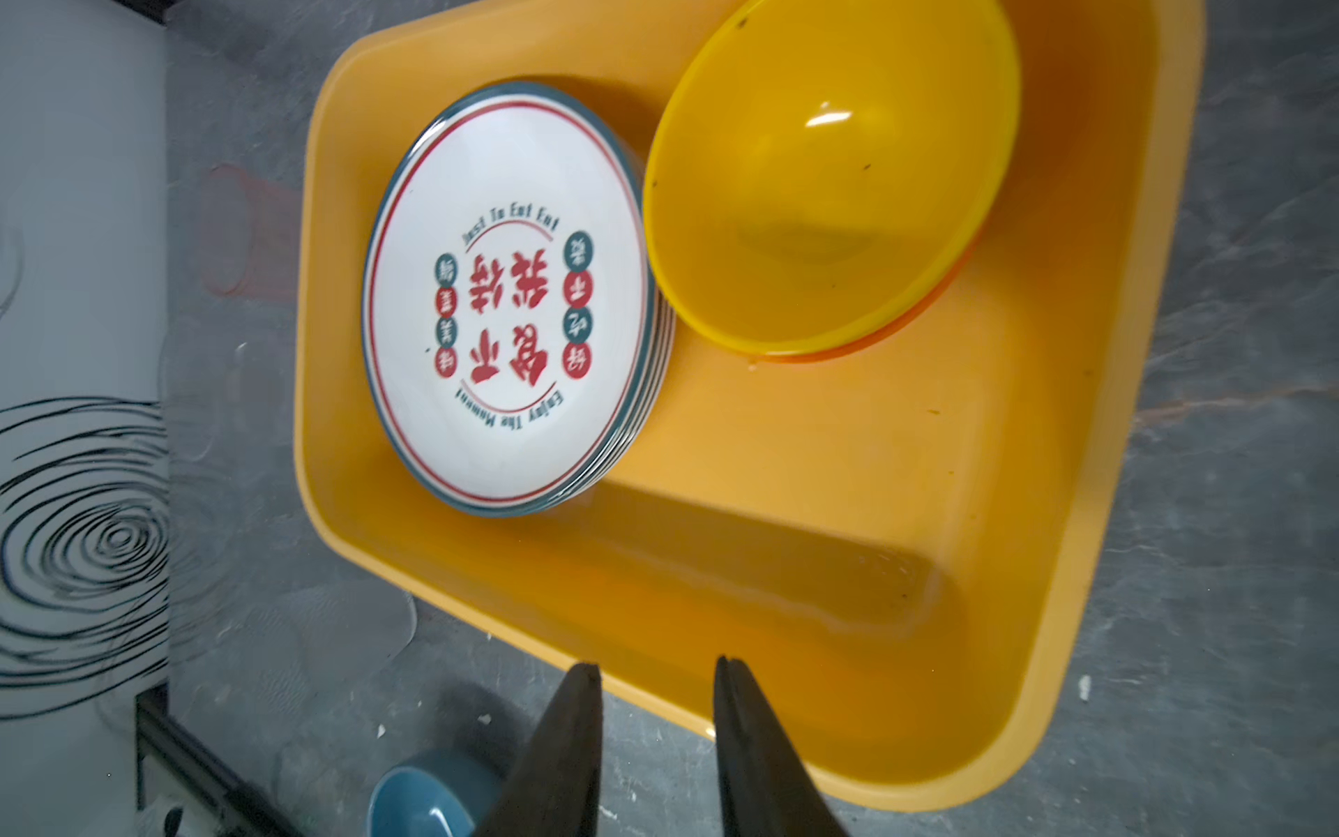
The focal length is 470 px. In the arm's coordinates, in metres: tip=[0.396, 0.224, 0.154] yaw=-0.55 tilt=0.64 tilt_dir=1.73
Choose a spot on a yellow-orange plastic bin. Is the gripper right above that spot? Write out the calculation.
Yellow-orange plastic bin: at (796, 507)
Where the gripper would land: (777, 531)
Offset right in the picture ≈ 0.010 m
Offset up in the picture ≈ 0.011 m
Picture right, in the arm's axes = (cos(yaw), sin(yaw)) = (cos(-0.55), sin(-0.55)) = (0.853, -0.523)
Picture up, in the arm's axes = (-sin(yaw), cos(yaw)) = (0.523, 0.853)
Move = offset right × picture right + offset up × picture up = 0.010 × (0.853, -0.523) + 0.011 × (0.523, 0.853) = (0.014, 0.004) m
Target = tip + move = (0.396, 0.224) + (0.014, 0.004) = (0.410, 0.228) m
Length of the move = √(0.014² + 0.004²) = 0.015 m
Lined up (within 0.02 m)? 0.015 < 0.02, so yes
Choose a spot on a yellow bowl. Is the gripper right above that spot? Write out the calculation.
Yellow bowl: at (835, 165)
Where the gripper would land: (777, 531)
Offset right in the picture ≈ 0.028 m
Offset up in the picture ≈ 0.139 m
Picture right, in the arm's axes = (cos(yaw), sin(yaw)) = (cos(-0.55), sin(-0.55)) = (0.853, -0.523)
Picture up, in the arm's axes = (-sin(yaw), cos(yaw)) = (0.523, 0.853)
Move = offset right × picture right + offset up × picture up = 0.028 × (0.853, -0.523) + 0.139 × (0.523, 0.853) = (0.097, 0.104) m
Target = tip + move = (0.396, 0.224) + (0.097, 0.104) = (0.493, 0.328) m
Length of the move = √(0.097² + 0.104²) = 0.142 m
Lined up (within 0.02 m)? 0.142 ≥ 0.02, so no
